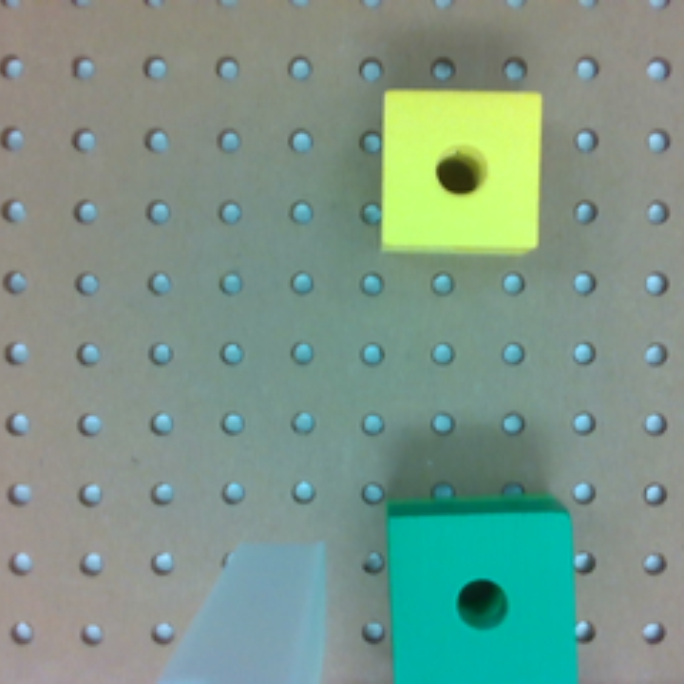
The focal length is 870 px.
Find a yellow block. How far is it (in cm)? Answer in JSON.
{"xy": [460, 149], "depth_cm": 28.7}
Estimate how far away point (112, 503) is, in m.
0.314
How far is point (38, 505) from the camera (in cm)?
31.4
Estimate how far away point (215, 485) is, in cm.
31.4
